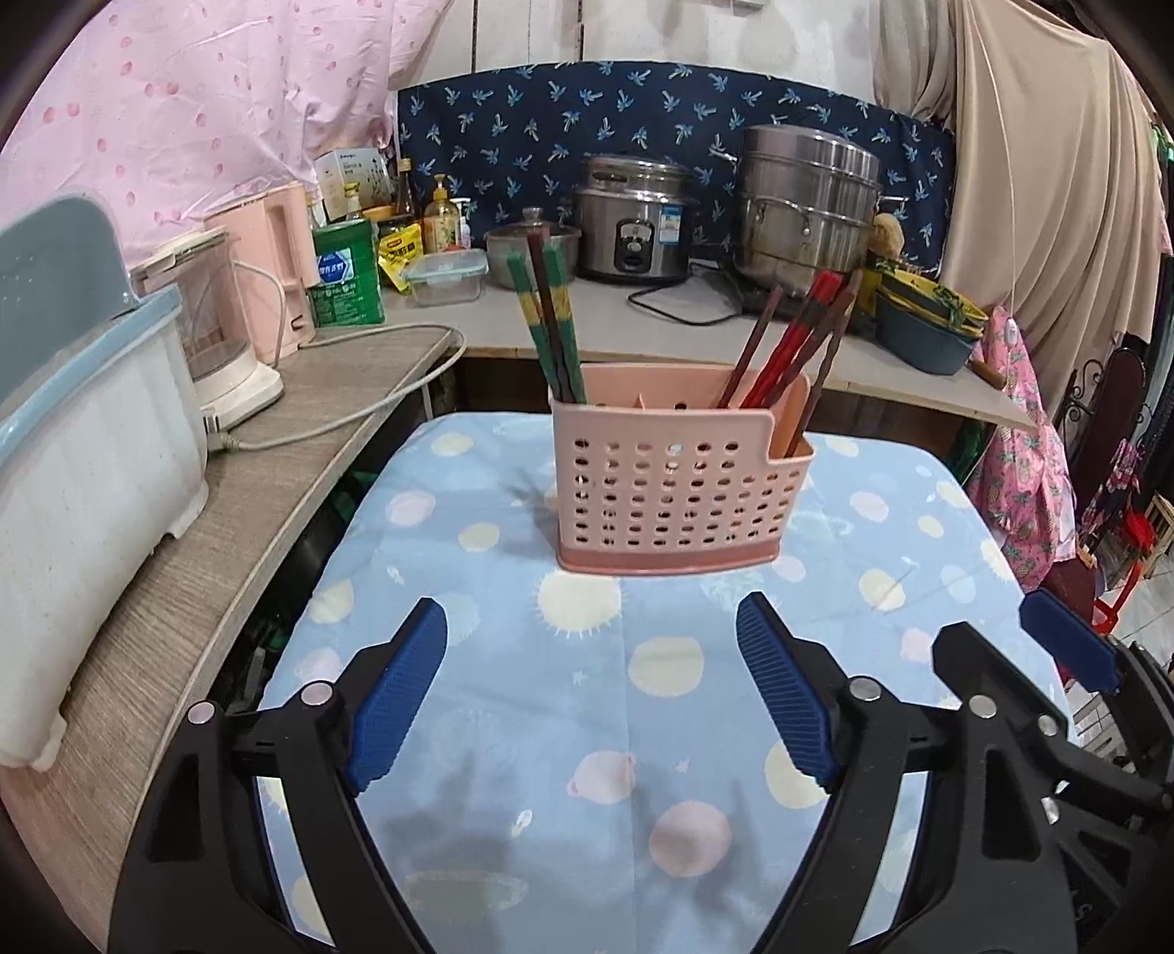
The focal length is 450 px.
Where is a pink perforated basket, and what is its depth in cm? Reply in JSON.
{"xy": [666, 481], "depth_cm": 29.6}
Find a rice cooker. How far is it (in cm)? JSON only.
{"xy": [633, 207], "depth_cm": 72.3}
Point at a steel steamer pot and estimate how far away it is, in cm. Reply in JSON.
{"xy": [808, 187], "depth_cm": 57.5}
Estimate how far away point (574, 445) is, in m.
0.279
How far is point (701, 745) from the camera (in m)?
0.236
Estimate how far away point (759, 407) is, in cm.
27.3
